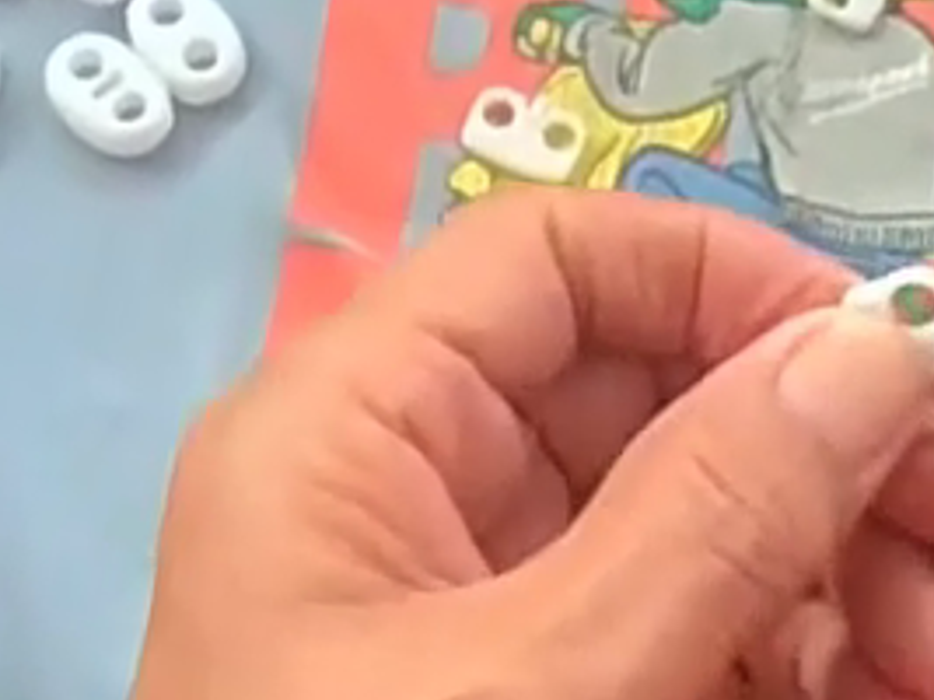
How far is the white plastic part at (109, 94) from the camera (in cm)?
30.8
